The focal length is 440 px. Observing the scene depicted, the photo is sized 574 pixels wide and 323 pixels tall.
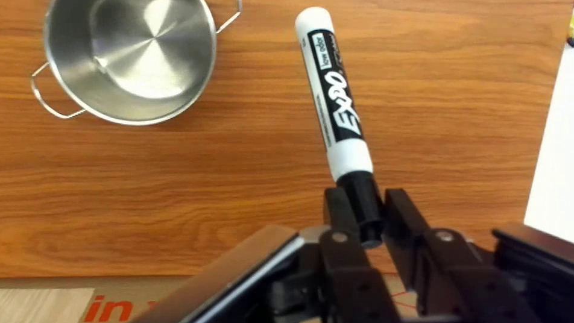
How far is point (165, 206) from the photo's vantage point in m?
0.363

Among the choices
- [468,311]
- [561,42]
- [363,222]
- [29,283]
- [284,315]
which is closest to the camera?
[468,311]

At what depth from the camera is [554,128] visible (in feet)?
3.794

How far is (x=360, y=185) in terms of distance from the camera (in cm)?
16.3

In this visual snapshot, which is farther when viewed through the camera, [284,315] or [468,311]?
[284,315]

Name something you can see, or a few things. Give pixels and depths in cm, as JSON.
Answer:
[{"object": "two-handled metal pot", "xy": [144, 41], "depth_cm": 31.8}, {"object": "black cap", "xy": [360, 195], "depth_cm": 16.1}]

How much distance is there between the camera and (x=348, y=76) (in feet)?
1.110

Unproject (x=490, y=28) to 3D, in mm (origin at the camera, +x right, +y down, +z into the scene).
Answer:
(154, -101, 333)

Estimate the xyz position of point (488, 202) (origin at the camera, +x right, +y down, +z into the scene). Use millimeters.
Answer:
(174, 35, 378)

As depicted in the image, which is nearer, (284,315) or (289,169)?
(284,315)

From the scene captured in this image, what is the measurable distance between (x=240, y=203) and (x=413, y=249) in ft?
0.816

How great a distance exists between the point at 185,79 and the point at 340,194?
0.199 meters

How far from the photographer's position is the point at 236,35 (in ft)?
1.062

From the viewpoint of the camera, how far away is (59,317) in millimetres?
337

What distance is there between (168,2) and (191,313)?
10.62 inches

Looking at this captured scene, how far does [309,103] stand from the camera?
0.343m

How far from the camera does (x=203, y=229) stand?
0.372 m

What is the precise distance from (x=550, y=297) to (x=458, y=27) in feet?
0.875
